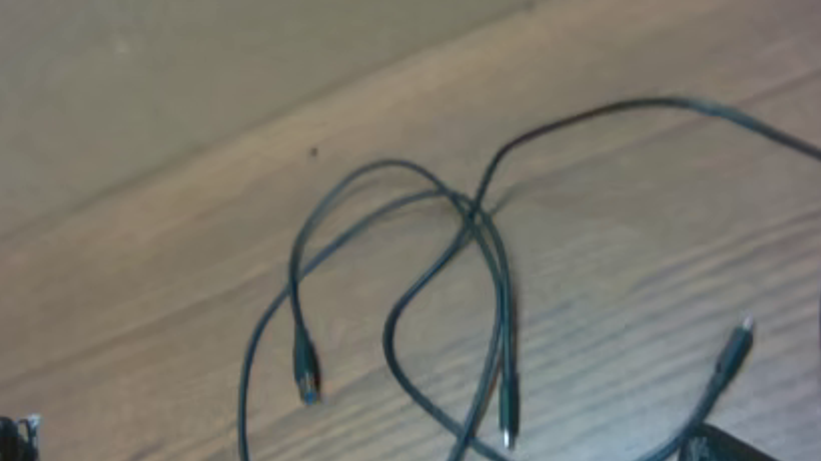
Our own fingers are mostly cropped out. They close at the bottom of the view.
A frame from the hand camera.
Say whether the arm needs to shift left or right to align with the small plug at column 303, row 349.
Left.
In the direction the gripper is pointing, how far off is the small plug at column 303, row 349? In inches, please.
About 9.8 in.
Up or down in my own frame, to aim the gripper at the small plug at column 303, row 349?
Down.
